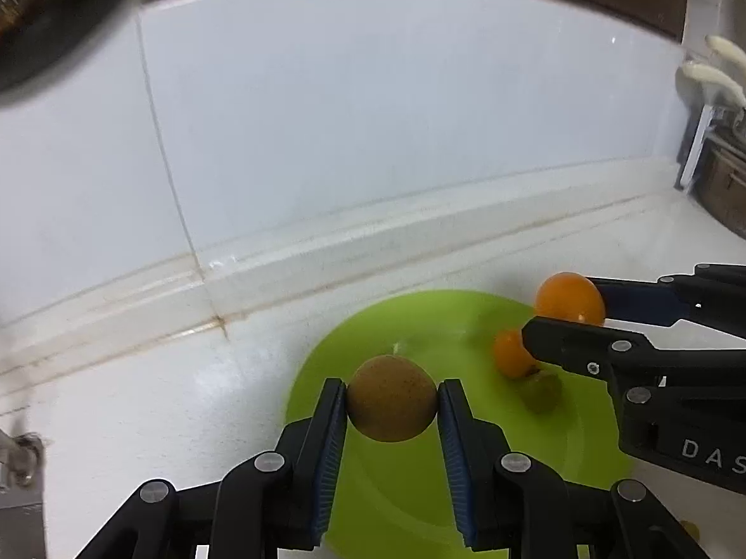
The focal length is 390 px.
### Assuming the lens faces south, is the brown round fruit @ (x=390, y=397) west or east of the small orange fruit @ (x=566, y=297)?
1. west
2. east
2

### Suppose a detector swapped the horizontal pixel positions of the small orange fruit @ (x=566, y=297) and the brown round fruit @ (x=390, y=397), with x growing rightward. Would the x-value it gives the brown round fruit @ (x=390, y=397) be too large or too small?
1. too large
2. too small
1

